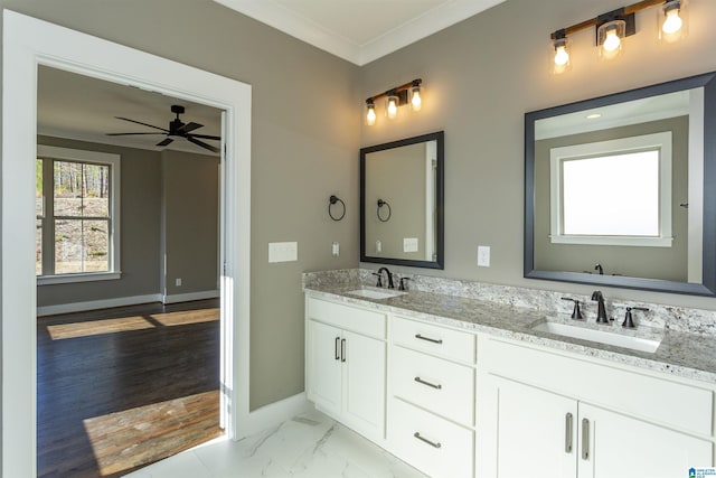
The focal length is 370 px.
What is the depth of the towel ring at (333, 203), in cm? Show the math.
Opposite edges: (336, 195), (336, 221)
Actual span: about 20.4 cm
Span in the image = 221 - 195 = 26 px
Distance = focal length * actual span / span in the image = 370 * 20.4 / 26 = 290.3 cm
